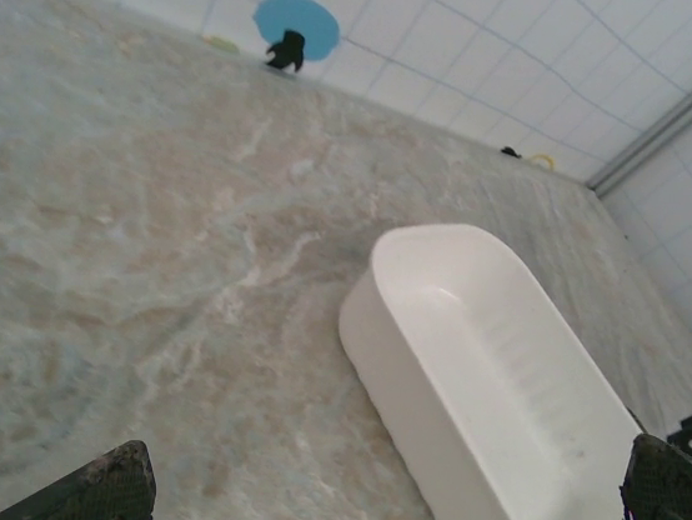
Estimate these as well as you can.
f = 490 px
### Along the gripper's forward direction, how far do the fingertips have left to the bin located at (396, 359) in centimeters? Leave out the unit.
15.0

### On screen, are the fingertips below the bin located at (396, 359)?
yes

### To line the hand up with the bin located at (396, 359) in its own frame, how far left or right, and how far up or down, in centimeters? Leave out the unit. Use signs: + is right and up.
+0.6, -7.9

